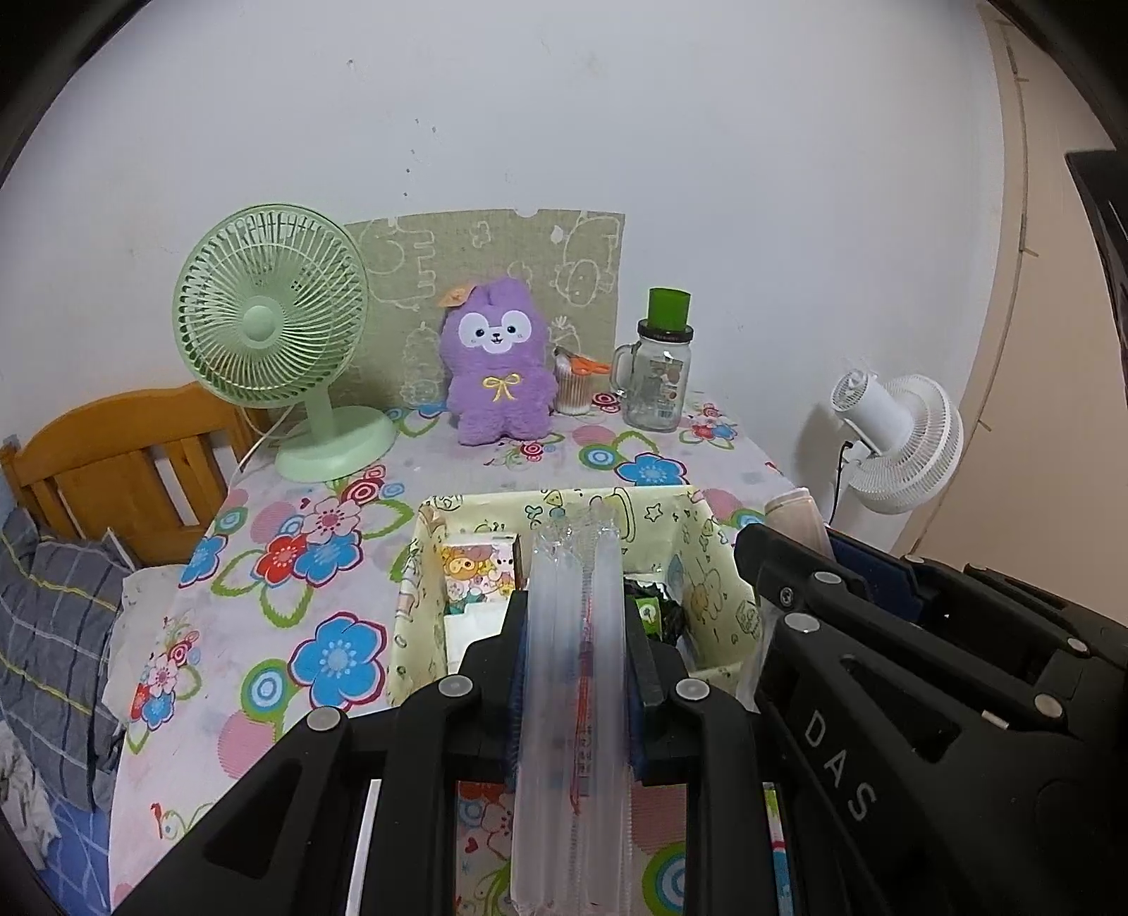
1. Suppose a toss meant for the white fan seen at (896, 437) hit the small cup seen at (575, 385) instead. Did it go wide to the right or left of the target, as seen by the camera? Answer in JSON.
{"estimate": "left"}
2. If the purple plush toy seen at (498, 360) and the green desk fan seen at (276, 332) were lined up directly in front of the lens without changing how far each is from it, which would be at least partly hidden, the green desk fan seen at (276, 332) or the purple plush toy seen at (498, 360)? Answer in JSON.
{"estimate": "the purple plush toy"}
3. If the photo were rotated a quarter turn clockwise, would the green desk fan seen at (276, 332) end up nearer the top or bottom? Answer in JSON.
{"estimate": "top"}
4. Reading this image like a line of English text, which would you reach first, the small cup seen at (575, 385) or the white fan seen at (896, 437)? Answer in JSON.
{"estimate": "the small cup"}
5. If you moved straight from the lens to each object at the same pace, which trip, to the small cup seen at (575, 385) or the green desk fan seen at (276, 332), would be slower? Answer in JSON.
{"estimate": "the small cup"}
